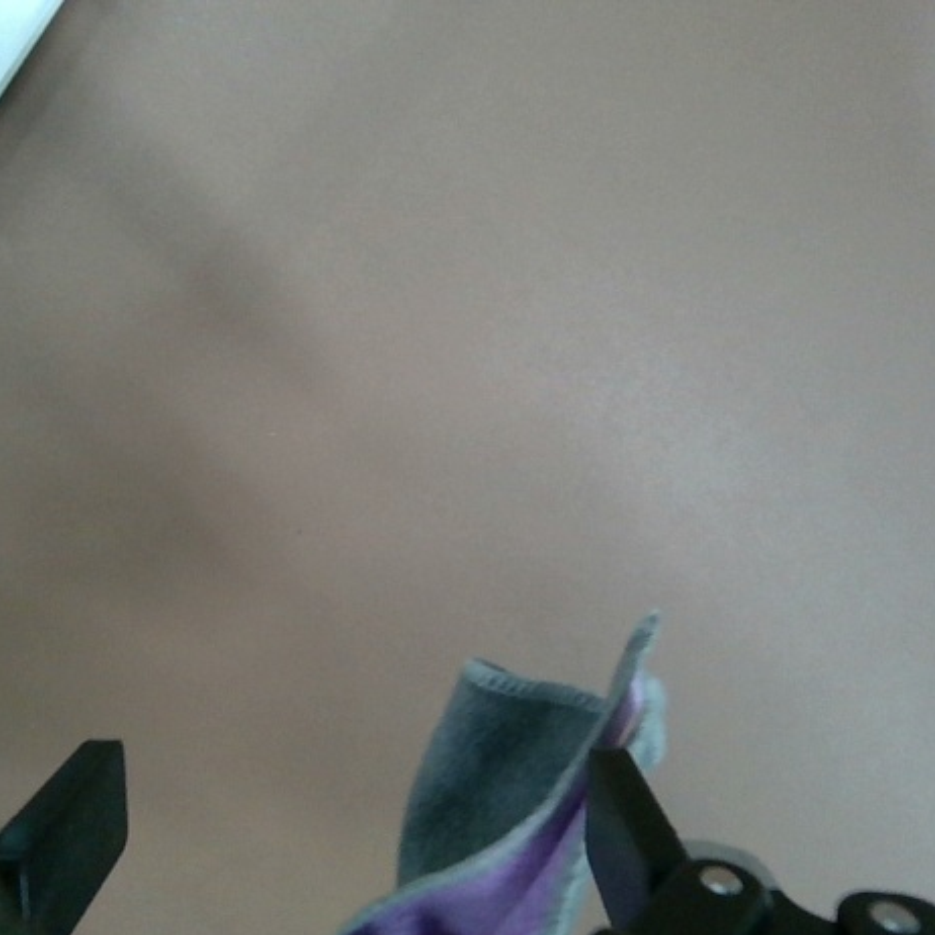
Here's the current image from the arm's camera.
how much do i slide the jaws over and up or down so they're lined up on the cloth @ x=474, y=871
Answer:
That's 1.0 in right and 1.0 in down.
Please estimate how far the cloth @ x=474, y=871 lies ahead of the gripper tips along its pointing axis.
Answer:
The cloth @ x=474, y=871: 0.5 in.
